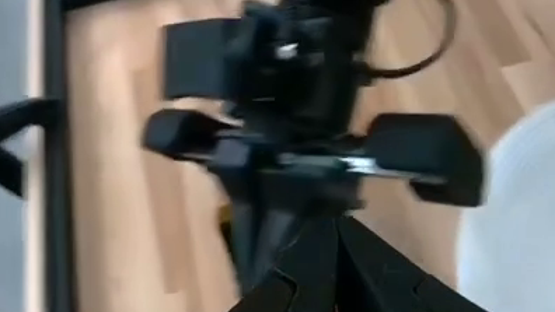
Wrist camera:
So how far away from us is the spot at [367, 146] in this picture (cm)?
=> 18.7 centimetres
closer one? the spot at [42, 252] / the spot at [244, 223]
=> the spot at [244, 223]
Estimate the camera's range to the spot at [126, 28]. (in cm)
=> 49.5 centimetres
How far does the spot at [28, 123] lie from the point of view of this shot (cm)?
=> 41.8 centimetres
